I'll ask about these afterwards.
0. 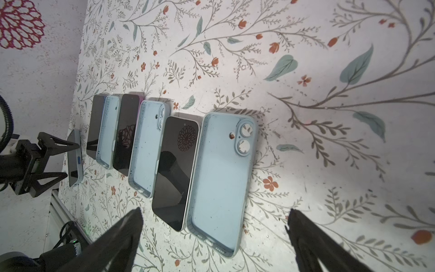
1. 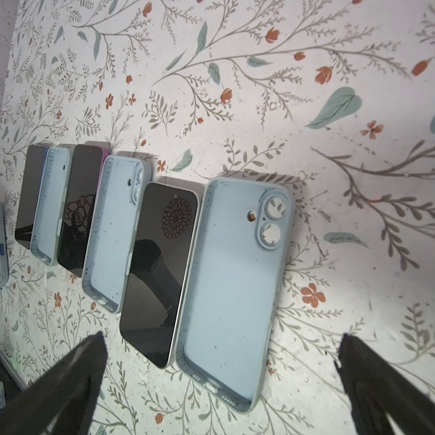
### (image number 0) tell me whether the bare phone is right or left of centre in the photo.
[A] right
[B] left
[B]

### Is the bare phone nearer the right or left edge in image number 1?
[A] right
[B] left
[B]

